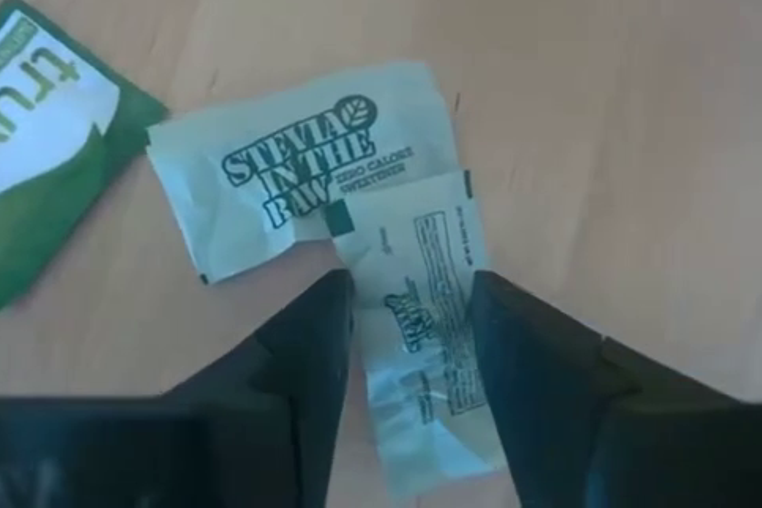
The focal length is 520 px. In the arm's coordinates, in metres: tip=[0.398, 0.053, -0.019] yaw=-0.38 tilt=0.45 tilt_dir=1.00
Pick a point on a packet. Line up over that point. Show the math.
Packet: at (420, 341)
Going straight down, the gripper lands at: (411, 310)
Error right in the image ≈ 0.003 m
Error up in the image ≈ -0.007 m
Image right, in the arm's axes = (cos(yaw), sin(yaw)) = (cos(-0.38), sin(-0.38)) = (0.929, -0.371)
Image up, in the arm's axes = (-sin(yaw), cos(yaw)) = (0.371, 0.929)
Move = error right × image right + error up × image up = 0.003 × (0.929, -0.371) + (-0.007) × (0.371, 0.929) = (0.000, -0.008) m
Target = tip + move = (0.398, 0.053) + (0.000, -0.008) = (0.398, 0.045) m
Distance to move = √(0.000² + (-0.008)²) = 0.008 m
Lined up to begin with (within 0.02 m)? 0.008 < 0.02, so yes
